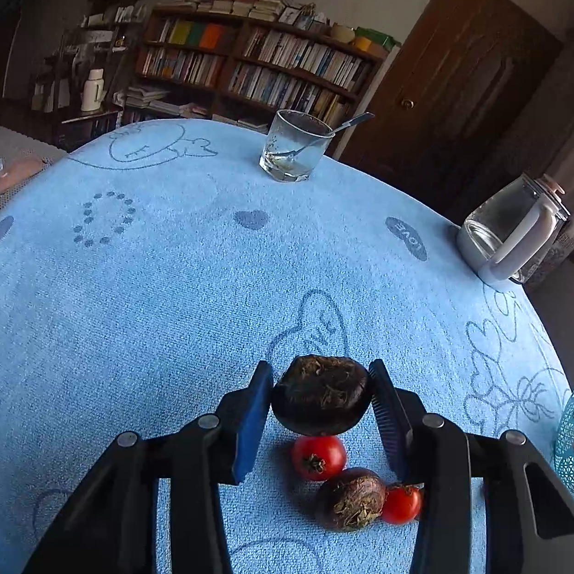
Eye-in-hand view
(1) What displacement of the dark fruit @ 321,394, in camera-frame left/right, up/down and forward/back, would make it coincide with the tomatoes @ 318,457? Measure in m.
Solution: 0.002 m left; 0.042 m down; 0.021 m forward.
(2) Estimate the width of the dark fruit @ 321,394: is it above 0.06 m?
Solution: No.
